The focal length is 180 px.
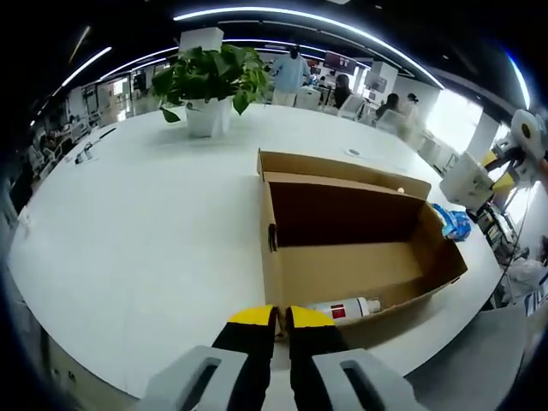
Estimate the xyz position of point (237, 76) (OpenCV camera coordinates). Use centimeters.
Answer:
(-11.8, -38.4, 35.0)

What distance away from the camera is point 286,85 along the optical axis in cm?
206.4

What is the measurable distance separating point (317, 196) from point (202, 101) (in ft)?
1.319

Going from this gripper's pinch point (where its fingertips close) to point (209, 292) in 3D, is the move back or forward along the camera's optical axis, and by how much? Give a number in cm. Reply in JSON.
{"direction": "forward", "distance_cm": 6.7}

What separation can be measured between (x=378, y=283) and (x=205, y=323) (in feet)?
0.770

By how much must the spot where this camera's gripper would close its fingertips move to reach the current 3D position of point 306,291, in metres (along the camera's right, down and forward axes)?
(0.033, 0.034, 0.084)

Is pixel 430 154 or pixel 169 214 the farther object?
pixel 430 154

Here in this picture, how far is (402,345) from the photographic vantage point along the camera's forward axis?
6.45 inches

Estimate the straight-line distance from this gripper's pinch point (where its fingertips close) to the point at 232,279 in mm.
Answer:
104

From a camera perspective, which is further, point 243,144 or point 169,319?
point 243,144

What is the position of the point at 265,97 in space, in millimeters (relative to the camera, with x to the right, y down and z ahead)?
(-54, -389, 463)

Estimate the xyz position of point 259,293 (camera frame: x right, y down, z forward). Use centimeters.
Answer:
(-2.7, 8.4, 20.2)

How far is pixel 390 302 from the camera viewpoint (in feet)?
0.679

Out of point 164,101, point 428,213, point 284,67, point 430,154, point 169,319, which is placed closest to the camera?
point 169,319

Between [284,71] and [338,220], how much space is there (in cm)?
269.1

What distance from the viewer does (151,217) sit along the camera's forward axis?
0.807 ft

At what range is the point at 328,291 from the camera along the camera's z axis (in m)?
0.211

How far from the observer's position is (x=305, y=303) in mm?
197

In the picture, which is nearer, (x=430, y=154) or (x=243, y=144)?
(x=243, y=144)

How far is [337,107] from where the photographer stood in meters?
2.124

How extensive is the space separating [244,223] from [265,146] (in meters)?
0.283

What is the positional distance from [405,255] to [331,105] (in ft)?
8.839

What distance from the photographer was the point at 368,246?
10.79 inches

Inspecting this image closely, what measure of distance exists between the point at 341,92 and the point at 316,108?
24.38 inches

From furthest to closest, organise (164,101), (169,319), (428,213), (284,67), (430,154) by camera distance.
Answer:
(430,154) > (284,67) > (164,101) > (428,213) > (169,319)

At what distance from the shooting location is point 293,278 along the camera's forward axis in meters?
0.218

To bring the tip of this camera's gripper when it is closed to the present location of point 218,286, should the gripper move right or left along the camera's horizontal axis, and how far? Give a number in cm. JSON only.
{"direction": "left", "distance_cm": 7.4}
